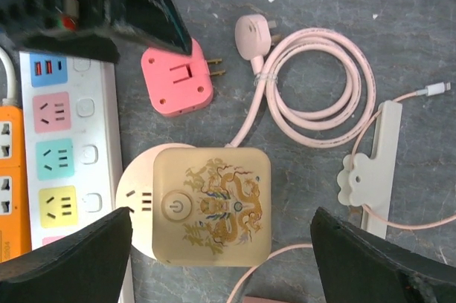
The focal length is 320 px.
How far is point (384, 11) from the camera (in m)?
0.297
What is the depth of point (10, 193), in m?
0.280
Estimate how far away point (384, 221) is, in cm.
27.1
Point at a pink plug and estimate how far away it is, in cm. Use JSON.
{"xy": [176, 73], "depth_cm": 29.0}
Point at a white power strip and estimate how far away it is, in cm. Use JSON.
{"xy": [69, 87], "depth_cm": 28.2}
